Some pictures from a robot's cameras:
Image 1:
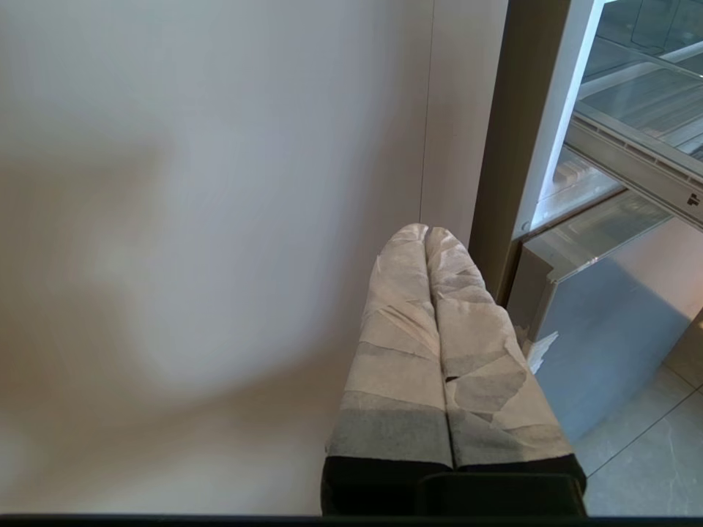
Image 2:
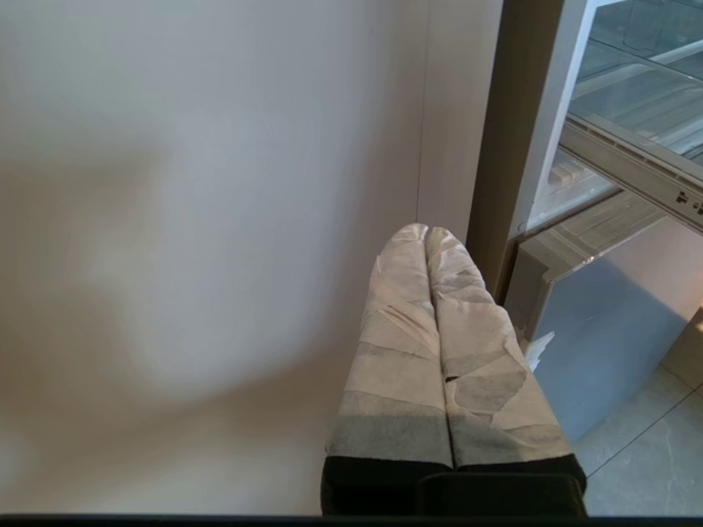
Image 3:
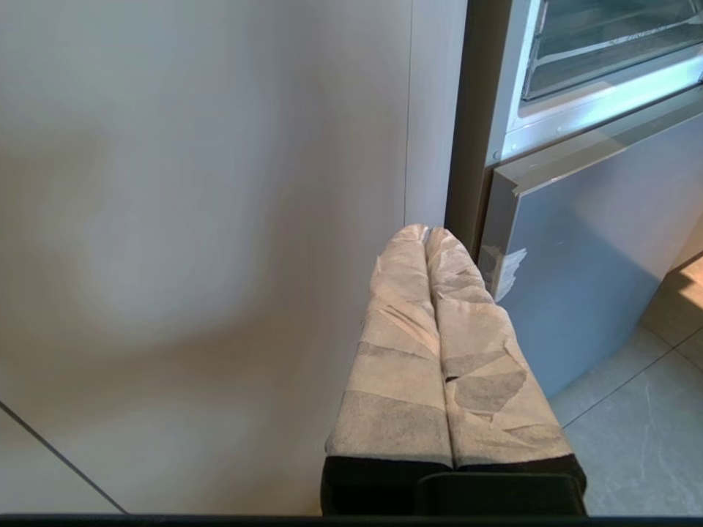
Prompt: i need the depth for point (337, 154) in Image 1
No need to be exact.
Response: around 320 mm

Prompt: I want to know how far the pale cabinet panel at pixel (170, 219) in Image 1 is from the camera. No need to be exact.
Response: around 284 mm

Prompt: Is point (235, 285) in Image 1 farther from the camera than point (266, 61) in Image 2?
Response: yes

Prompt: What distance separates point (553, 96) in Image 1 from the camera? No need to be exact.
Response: around 381 mm

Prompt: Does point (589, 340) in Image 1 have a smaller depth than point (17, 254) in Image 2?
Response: no

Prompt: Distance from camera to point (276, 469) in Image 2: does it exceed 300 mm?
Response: yes

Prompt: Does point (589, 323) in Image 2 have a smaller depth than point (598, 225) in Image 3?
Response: yes

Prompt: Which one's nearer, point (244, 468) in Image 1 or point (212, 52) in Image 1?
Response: point (212, 52) in Image 1

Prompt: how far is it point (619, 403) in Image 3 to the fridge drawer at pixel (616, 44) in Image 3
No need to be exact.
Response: around 892 mm

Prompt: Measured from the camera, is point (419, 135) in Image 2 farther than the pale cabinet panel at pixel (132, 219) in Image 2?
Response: yes

